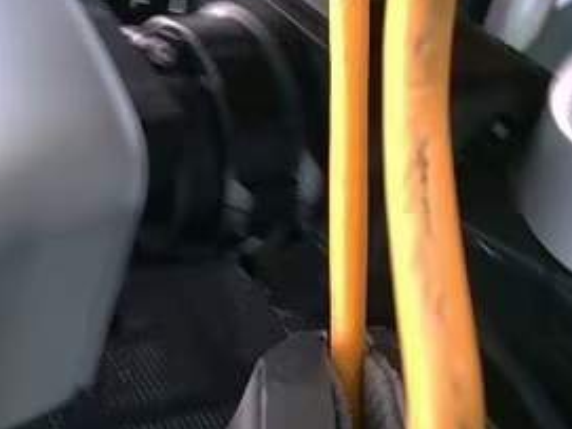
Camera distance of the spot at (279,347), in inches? It's roughly 3.3 in from the lens.
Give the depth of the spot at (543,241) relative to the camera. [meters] Around 0.237 m.
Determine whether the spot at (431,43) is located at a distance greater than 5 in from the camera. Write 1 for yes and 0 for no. 0
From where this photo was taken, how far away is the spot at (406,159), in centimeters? 6.3 cm.
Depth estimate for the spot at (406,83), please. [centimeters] It's about 6.4 cm away.
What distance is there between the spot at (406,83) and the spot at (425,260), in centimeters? About 1.4 cm apart.
